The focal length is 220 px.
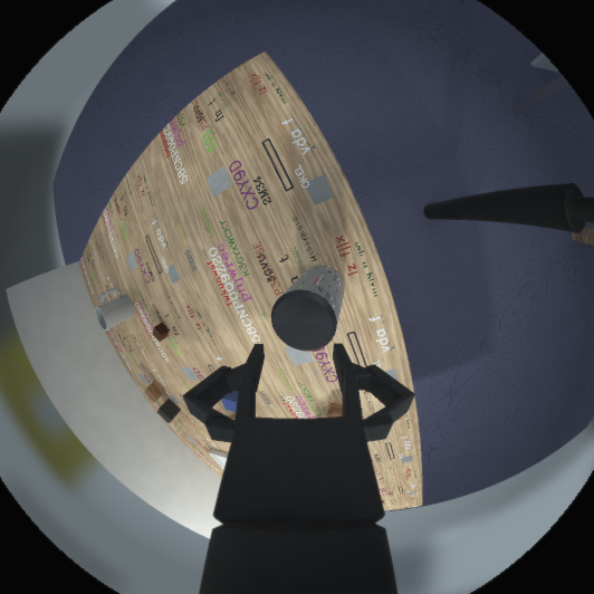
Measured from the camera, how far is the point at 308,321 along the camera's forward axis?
200mm

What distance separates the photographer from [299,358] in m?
0.369

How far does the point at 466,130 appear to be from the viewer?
711 mm

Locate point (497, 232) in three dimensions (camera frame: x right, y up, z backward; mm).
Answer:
(1223, 386, -867)

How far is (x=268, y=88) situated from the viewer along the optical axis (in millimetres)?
223

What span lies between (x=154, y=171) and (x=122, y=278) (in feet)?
1.016

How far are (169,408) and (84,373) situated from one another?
0.368 metres

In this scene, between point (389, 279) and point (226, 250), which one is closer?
point (226, 250)

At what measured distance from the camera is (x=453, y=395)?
1.293 m

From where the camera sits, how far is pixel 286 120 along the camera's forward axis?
9.42 inches

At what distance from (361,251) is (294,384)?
27.4 centimetres

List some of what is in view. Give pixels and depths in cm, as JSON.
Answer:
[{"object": "mug", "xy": [114, 309], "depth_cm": 41.5}, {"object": "can", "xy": [309, 309], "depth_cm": 19.6}, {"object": "cylinder", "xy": [334, 410], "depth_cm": 36.6}, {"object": "cube", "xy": [230, 401], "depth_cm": 41.2}, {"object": "block", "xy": [169, 410], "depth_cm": 55.5}]

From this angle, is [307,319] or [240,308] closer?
[307,319]

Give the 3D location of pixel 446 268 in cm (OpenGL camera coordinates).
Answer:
(87.7, 16.5, -105.1)

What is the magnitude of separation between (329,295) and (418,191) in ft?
3.742

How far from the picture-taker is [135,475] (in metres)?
0.460

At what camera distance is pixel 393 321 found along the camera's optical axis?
0.987 ft

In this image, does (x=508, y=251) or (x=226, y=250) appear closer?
(x=226, y=250)
